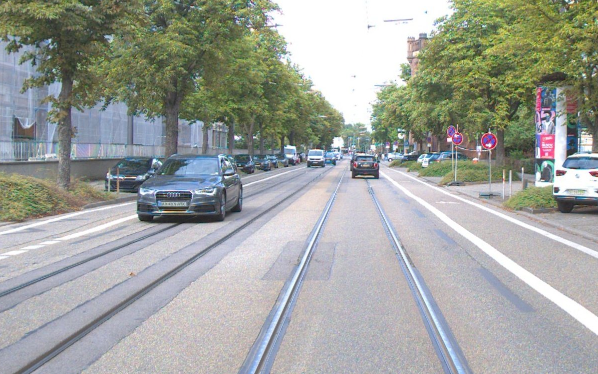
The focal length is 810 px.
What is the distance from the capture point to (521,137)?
57.7 meters

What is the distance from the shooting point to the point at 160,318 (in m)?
7.49

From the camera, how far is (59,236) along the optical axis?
15.7 meters

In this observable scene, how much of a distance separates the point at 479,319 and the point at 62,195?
1749cm

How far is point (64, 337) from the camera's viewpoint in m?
6.79

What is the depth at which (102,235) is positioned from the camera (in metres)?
15.5

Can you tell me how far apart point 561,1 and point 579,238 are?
44.5 ft

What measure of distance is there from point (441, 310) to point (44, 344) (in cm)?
366

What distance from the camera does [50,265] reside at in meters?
11.2

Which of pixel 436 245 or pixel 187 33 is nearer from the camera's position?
pixel 436 245

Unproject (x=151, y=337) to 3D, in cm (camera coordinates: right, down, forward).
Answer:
(-121, 118, 682)

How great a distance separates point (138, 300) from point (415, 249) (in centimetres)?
564

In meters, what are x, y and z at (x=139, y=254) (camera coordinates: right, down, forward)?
(-2.38, 0.95, 12.33)

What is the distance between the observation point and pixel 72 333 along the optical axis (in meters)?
6.99

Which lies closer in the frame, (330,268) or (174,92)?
(330,268)

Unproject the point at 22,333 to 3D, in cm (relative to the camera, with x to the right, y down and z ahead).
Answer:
(-233, 117, 707)

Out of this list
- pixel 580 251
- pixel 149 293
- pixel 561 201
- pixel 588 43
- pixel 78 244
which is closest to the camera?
pixel 149 293

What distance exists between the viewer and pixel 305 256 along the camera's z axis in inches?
480

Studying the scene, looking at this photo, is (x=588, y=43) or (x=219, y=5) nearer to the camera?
(x=588, y=43)

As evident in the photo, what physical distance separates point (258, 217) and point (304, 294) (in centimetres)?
1050

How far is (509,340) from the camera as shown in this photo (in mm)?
6745

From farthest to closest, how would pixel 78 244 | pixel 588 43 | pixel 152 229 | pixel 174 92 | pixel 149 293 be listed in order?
pixel 174 92 → pixel 588 43 → pixel 152 229 → pixel 78 244 → pixel 149 293

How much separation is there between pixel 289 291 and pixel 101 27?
56.5 feet
